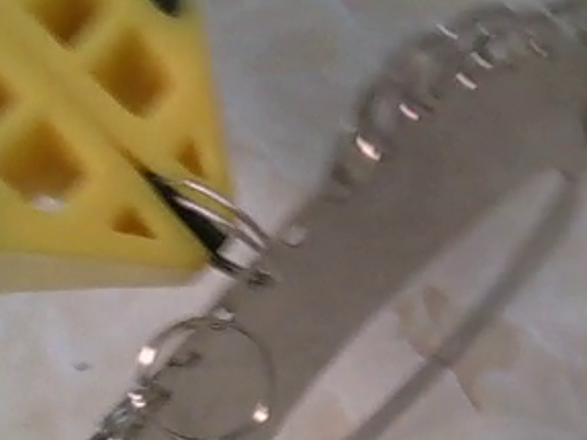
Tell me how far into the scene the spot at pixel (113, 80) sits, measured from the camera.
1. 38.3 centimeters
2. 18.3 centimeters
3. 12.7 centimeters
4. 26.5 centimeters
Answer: 3.
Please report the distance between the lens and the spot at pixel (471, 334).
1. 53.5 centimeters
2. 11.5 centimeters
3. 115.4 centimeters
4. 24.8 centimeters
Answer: 4.
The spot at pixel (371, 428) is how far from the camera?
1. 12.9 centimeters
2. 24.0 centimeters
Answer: 2.
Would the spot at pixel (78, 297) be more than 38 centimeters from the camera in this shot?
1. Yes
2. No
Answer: 2.
